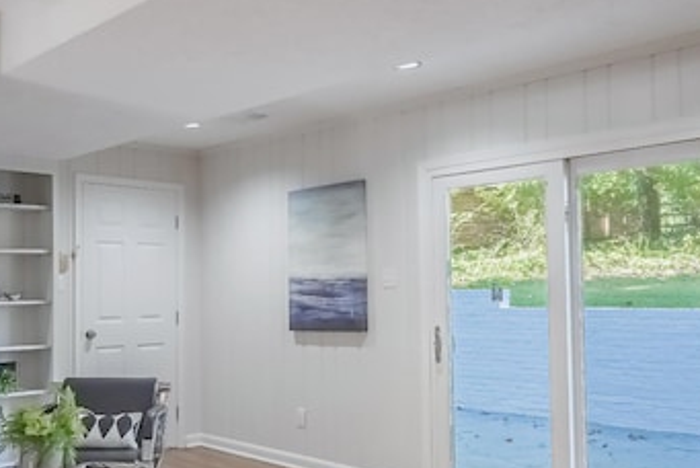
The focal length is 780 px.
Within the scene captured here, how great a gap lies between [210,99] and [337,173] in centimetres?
163

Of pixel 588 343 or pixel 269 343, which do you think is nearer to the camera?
pixel 588 343

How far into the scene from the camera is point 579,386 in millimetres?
4137

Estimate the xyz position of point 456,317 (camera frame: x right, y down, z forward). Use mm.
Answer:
(645, 506, 4703)

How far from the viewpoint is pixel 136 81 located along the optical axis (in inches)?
142

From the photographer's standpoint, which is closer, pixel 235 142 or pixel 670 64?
pixel 670 64

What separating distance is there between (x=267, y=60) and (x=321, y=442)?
3.09 m

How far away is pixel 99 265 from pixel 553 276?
3.50 metres

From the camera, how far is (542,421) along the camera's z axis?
4.26 meters

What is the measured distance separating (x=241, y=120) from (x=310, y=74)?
6.28ft

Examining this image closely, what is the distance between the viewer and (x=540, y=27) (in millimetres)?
3571

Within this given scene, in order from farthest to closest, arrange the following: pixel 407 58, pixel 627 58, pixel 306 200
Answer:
pixel 306 200
pixel 627 58
pixel 407 58

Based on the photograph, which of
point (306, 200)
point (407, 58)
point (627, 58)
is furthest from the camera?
point (306, 200)

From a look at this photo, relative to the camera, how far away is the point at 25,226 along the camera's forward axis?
574 cm

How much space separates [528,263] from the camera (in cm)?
437

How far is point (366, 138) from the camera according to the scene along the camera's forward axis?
17.4 feet

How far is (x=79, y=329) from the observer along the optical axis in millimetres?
5791

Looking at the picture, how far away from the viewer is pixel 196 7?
2721mm

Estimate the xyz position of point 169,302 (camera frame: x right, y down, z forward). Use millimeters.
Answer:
(-1494, 570, 6374)

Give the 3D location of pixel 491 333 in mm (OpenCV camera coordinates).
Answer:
(823, 581, 4520)

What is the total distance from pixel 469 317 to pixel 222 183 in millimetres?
2673

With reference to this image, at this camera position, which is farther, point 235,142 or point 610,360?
point 235,142

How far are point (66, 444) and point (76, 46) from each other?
68.1 inches
